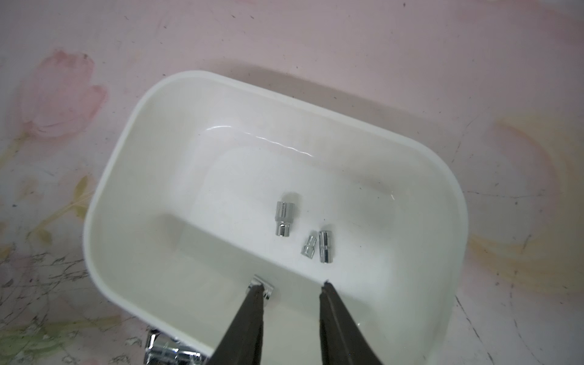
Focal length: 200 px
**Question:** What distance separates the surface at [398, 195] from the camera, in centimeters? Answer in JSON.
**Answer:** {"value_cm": 19.0}

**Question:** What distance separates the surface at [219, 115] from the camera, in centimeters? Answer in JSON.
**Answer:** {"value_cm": 20.5}

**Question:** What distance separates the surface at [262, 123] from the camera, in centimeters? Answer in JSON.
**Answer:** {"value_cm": 19.3}

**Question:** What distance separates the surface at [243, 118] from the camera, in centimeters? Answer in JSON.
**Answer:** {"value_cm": 19.7}

